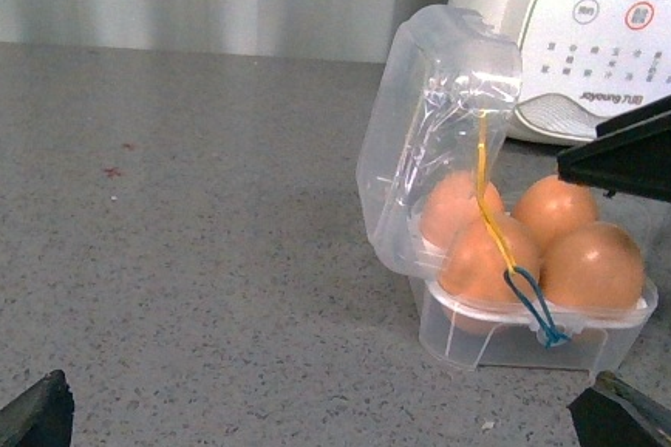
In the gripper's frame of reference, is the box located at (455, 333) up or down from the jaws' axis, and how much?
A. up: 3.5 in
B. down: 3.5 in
B.
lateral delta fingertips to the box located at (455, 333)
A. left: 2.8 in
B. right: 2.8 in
B.
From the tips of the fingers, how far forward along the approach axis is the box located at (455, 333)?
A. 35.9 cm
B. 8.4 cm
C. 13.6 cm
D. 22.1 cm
C.
